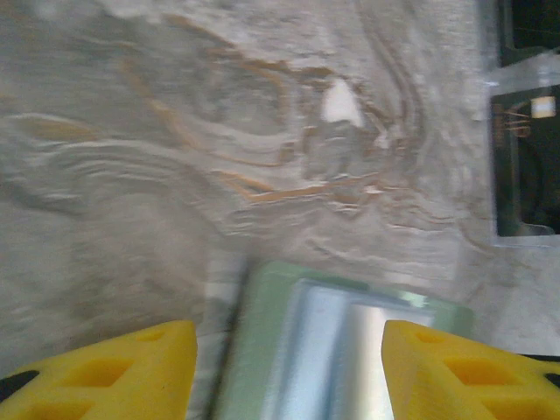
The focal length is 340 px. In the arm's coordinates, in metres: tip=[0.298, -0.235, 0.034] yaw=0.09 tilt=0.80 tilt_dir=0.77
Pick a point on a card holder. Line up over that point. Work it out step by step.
Card holder: pixel (262, 350)
Spot straight below the gripper: (249, 321)
Error right in the picture ~ 0.006 m
Error up in the picture ~ -0.011 m
Picture right, in the arm's axes = (cos(yaw), sin(yaw)) = (cos(0.09), sin(0.09)) = (0.996, 0.090)
Picture up, in the arm's axes = (-sin(yaw), cos(yaw)) = (-0.090, 0.996)
Move = error right * picture right + error up * picture up = 0.006 * (0.996, 0.090) + (-0.011) * (-0.090, 0.996) = (0.007, -0.010) m
Goal = tip + move = (0.298, -0.235) + (0.007, -0.010) = (0.305, -0.245) m
Length of the move = sqrt(0.007**2 + (-0.010)**2) = 0.012 m
Lined up already (within 0.02 m)? 0.012 < 0.02, so yes
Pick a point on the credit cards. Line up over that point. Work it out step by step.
Credit cards: pixel (525, 175)
Spot straight below the gripper: (249, 321)
Error right in the picture ~ 0.176 m
Error up in the picture ~ 0.057 m
Picture right, in the arm's axes = (cos(yaw), sin(yaw)) = (cos(0.09), sin(0.09)) = (0.996, 0.090)
Picture up, in the arm's axes = (-sin(yaw), cos(yaw)) = (-0.090, 0.996)
Move = error right * picture right + error up * picture up = 0.176 * (0.996, 0.090) + 0.057 * (-0.090, 0.996) = (0.170, 0.073) m
Goal = tip + move = (0.298, -0.235) + (0.170, 0.073) = (0.468, -0.162) m
Length of the move = sqrt(0.170**2 + 0.073**2) = 0.185 m
Lined up already (within 0.02 m)? 0.185 >= 0.02, so no
